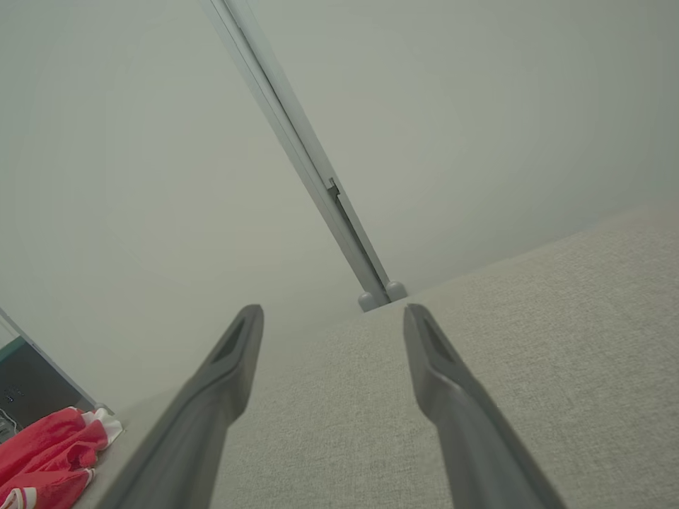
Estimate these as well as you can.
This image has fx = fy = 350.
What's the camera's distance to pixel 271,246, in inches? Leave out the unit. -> 31.2
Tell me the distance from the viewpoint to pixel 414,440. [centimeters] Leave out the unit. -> 23.9
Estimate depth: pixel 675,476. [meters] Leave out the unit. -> 0.156
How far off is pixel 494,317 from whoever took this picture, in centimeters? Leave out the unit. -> 32.3
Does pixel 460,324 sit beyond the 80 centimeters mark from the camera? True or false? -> false
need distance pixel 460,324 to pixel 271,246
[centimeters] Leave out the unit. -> 53.5
